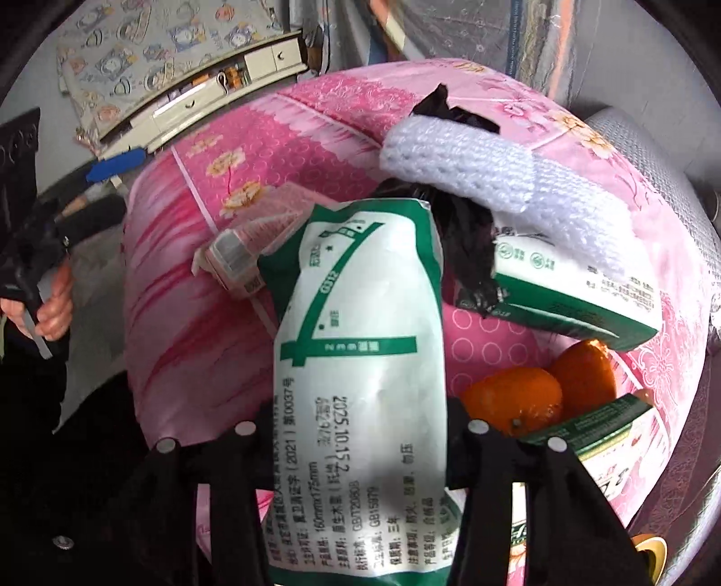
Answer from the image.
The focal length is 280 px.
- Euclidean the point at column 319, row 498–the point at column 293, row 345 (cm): 4.5
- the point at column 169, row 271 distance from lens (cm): 20.9
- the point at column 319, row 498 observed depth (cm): 6.1
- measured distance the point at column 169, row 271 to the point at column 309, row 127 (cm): 24.0
